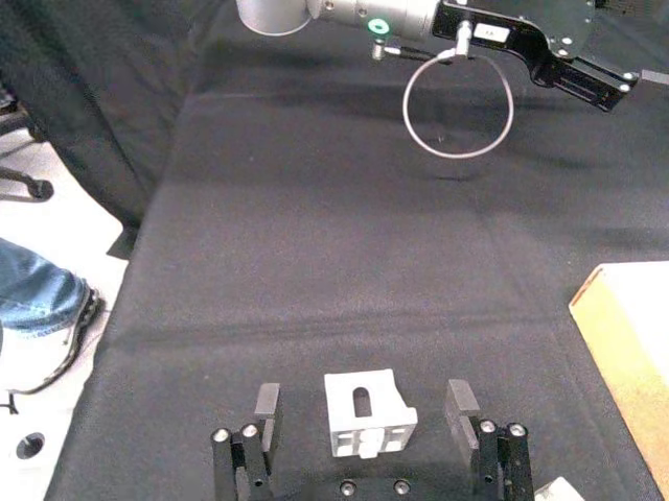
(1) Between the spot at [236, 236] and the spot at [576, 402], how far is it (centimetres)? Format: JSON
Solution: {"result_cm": 22.1}
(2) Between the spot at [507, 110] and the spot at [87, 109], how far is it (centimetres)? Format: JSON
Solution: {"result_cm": 91.4}
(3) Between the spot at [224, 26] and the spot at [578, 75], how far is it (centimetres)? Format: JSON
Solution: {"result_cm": 39.3}
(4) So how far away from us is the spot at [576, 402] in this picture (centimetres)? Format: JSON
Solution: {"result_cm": 21.1}
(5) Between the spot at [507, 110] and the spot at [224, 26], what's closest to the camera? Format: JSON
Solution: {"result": "spot at [507, 110]"}
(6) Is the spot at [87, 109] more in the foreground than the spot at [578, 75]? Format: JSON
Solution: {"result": false}
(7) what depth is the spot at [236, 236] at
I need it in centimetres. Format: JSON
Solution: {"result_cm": 27.8}
